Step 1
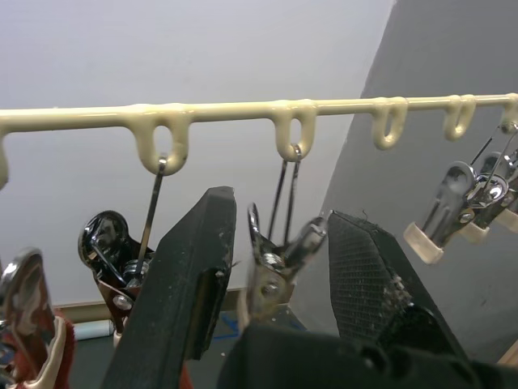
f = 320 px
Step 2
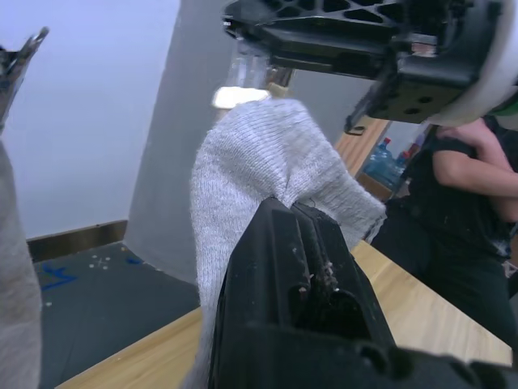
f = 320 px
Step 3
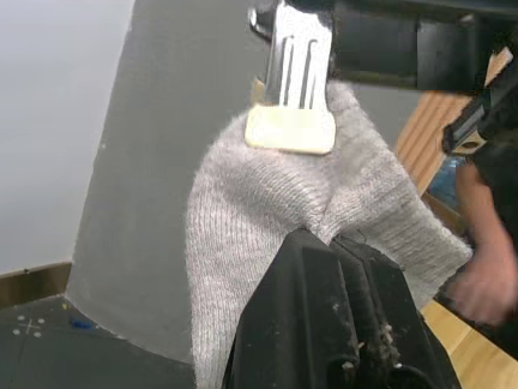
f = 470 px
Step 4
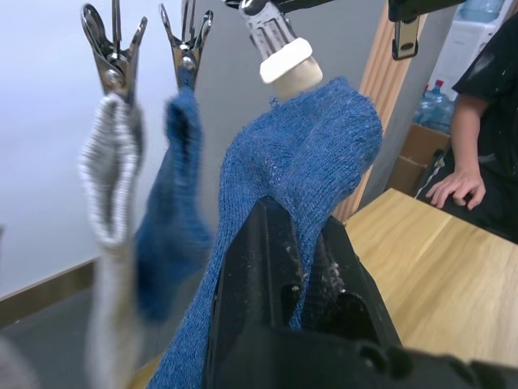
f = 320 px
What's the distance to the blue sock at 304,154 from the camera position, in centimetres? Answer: Looks like 8.6 centimeters.
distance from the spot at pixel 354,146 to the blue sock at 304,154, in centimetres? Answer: Just about 1.3 centimeters.
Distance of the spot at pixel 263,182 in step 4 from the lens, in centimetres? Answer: Roughly 9.7 centimeters from the viewpoint.
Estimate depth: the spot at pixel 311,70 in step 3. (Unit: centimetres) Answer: Approximately 10.9 centimeters.
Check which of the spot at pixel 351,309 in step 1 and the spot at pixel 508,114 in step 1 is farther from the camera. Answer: The spot at pixel 508,114 in step 1 is deeper.
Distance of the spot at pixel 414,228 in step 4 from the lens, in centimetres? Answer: Estimated at 43.0 centimeters.
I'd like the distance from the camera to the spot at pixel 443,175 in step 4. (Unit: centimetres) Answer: The camera is 102.8 centimeters from the spot at pixel 443,175 in step 4.
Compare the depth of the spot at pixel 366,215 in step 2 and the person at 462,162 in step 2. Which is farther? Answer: It's the person at 462,162 in step 2.
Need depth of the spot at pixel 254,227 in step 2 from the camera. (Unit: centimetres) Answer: Somewhere near 7.9 centimeters.
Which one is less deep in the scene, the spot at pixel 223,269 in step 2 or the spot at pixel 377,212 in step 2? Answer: Going with the spot at pixel 223,269 in step 2.
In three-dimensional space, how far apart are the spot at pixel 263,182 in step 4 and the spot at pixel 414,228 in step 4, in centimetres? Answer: Approximately 39.7 centimeters.
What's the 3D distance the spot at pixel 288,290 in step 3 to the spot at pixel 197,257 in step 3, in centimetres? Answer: Just about 3.1 centimeters.
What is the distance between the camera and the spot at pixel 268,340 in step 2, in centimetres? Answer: I'd say 4.6 centimeters.
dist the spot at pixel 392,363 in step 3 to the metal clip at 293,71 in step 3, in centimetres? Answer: 7.0 centimeters or so.
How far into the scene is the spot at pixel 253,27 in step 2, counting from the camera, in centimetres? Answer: 10.7 centimeters, roughly.
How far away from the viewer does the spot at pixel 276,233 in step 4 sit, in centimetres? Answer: Maybe 6.9 centimeters.
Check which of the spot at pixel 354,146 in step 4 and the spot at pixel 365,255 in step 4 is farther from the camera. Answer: The spot at pixel 365,255 in step 4 is the more distant one.
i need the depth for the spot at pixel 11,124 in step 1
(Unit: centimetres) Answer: Estimated at 9.1 centimeters.
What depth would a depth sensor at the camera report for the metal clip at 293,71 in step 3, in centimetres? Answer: Close to 10.9 centimeters.
